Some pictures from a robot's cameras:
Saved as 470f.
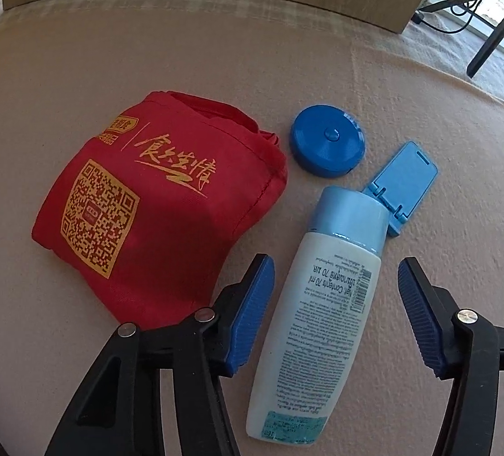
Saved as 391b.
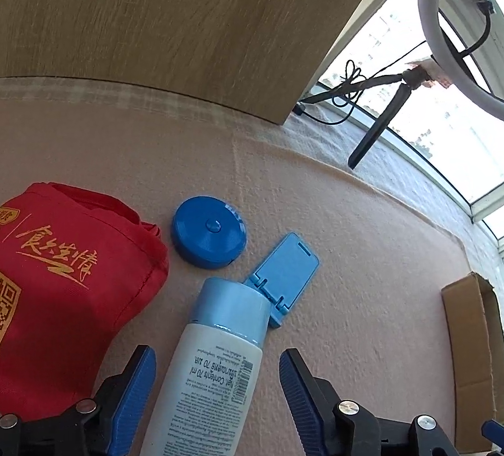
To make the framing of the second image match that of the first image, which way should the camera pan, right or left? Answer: Left
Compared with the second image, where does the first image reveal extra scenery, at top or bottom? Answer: Bottom
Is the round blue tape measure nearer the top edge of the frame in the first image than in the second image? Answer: Yes
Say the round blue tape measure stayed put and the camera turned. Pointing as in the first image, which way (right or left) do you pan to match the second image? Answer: Right
